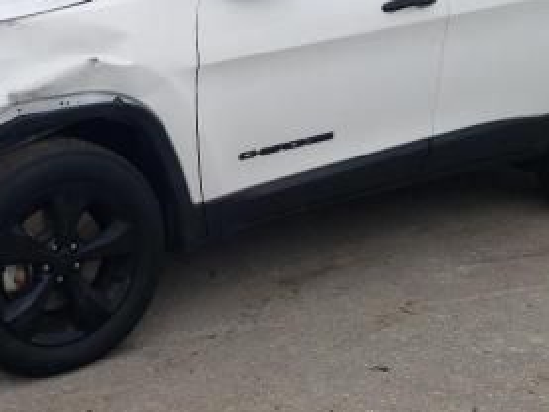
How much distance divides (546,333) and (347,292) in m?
0.76

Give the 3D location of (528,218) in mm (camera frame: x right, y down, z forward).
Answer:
(1209, 55, 5168)

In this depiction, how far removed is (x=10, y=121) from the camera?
10.1 feet

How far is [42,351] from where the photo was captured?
11.0 ft

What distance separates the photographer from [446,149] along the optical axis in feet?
14.4

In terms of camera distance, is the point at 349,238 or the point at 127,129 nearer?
the point at 127,129

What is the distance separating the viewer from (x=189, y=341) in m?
3.76

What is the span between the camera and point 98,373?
11.5ft

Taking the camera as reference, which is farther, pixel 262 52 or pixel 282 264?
pixel 282 264

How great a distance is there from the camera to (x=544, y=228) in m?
5.04

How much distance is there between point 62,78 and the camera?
3155mm

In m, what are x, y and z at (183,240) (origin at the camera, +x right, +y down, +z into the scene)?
(-0.32, 0.12, 3.66)

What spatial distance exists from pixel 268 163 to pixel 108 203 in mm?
693

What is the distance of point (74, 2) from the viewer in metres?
3.25

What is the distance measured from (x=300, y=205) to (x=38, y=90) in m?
1.22

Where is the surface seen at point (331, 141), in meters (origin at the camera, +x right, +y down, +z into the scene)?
(0.21, -0.25, 3.96)

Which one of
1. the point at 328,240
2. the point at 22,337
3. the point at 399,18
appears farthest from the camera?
the point at 328,240

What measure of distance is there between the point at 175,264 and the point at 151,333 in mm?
688

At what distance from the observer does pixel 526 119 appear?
4.67 m

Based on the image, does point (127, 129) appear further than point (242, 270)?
No

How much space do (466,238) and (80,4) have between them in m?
2.36

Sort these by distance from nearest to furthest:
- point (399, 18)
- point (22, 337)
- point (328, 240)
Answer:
point (22, 337) → point (399, 18) → point (328, 240)

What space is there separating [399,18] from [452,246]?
122 centimetres
